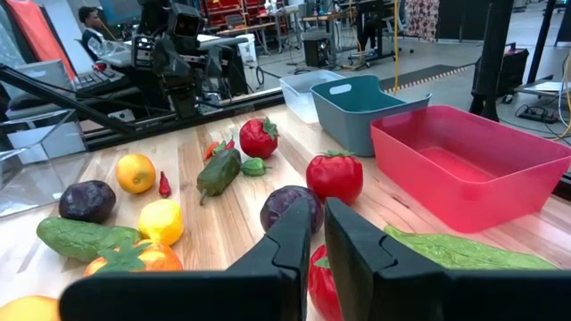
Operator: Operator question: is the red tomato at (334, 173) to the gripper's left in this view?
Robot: No
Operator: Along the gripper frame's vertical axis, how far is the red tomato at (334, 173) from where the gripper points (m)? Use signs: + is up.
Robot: -0.070
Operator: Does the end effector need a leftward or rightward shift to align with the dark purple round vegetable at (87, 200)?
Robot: left
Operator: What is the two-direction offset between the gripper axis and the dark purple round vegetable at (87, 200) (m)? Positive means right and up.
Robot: -0.273, -0.122
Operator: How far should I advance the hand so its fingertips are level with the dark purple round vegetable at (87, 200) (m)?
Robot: 0.235
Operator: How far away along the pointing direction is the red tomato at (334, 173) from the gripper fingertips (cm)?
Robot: 20.3
